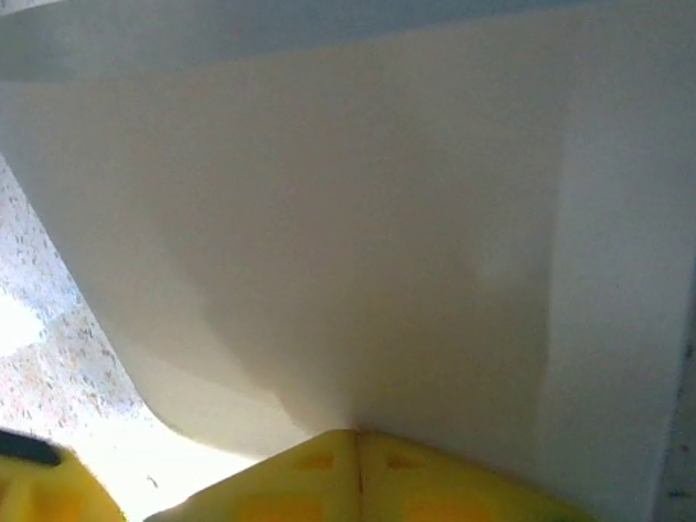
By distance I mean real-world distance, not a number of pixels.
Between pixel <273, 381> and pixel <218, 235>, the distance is 27 millimeters.
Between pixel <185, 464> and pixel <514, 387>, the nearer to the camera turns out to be pixel <514, 387>.
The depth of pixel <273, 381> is 103 millimeters.
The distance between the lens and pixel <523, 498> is 69 millimeters.
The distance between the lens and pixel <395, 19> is 65 millimeters.
